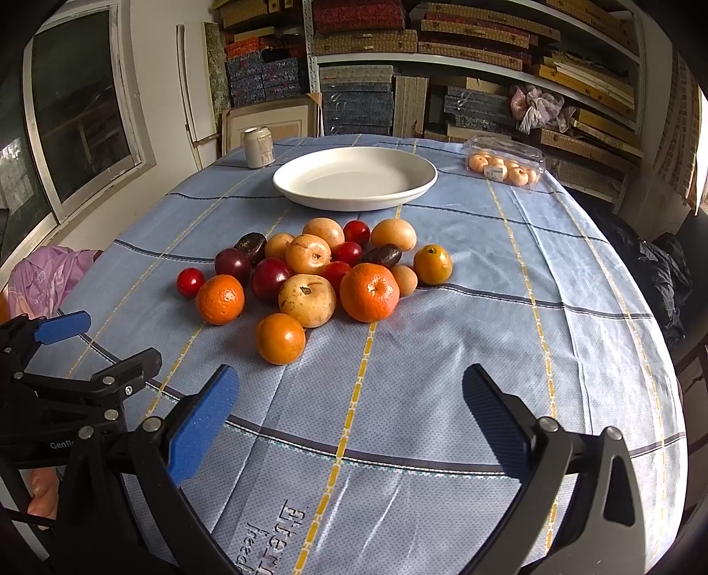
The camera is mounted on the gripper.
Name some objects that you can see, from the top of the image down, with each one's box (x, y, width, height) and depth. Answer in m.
- patterned storage box: [319, 65, 75, 19]; 1.082 m
- patterned storage box: [320, 82, 72, 11]; 1.139 m
- patterned storage box: [264, 82, 37, 19]; 1.266 m
- patterned storage box: [454, 115, 65, 22]; 1.090 m
- patterned storage box: [324, 123, 67, 12]; 1.364 m
- clear plastic fruit container: [463, 136, 83, 55]; 0.451 m
- white oval plate: [273, 147, 165, 65]; 0.439 m
- red cherry tomato: [343, 219, 27, 29]; 0.288 m
- red cherry tomato: [334, 241, 29, 26]; 0.266 m
- red cherry tomato: [322, 261, 29, 34]; 0.242 m
- red cherry tomato: [177, 268, 28, 31]; 0.248 m

